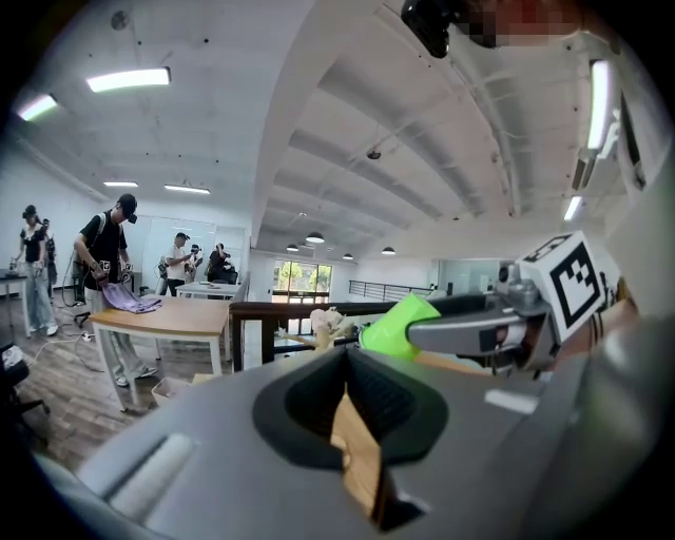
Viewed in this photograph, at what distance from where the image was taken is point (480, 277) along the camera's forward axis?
524.1 centimetres

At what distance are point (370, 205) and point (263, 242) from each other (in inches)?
187.61

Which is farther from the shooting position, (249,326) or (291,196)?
(291,196)

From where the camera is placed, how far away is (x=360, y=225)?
21.639ft

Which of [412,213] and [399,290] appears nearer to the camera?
[412,213]

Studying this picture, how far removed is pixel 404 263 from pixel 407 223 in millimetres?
1723

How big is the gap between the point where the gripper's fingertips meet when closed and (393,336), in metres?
0.052

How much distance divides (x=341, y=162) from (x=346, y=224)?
10.493ft

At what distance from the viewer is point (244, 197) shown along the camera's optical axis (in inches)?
167.69

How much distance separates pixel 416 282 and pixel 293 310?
21.267 ft

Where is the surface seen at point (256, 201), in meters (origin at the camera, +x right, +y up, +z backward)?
(-1.301, 1.034, -2.123)

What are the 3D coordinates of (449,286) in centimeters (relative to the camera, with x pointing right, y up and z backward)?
(383.9, -57.8, -510.3)

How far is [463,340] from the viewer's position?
3.93 inches

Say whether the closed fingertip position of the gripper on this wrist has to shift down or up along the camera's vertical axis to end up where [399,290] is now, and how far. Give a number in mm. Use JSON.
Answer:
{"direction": "down", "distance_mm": 821}

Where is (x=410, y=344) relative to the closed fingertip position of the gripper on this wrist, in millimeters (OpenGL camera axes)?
(56, -16, -25)

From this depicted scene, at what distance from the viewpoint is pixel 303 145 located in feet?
8.646

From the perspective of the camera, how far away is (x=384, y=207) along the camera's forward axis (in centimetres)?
536.8

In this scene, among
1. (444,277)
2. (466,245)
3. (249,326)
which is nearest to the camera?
(249,326)

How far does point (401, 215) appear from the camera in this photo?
5.840 meters

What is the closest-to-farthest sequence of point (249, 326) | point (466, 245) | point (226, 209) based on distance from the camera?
1. point (249, 326)
2. point (226, 209)
3. point (466, 245)

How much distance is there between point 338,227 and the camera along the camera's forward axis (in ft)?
22.051

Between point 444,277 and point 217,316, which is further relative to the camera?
point 444,277

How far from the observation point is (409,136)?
2126 mm

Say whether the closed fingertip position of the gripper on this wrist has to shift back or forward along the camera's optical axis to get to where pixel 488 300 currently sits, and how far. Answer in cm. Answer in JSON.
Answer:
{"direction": "forward", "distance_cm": 3.7}

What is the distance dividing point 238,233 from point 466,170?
20.899 ft

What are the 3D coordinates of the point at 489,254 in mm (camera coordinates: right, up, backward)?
(4860, 520, -4161)

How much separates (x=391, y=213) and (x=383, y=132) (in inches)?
147.78
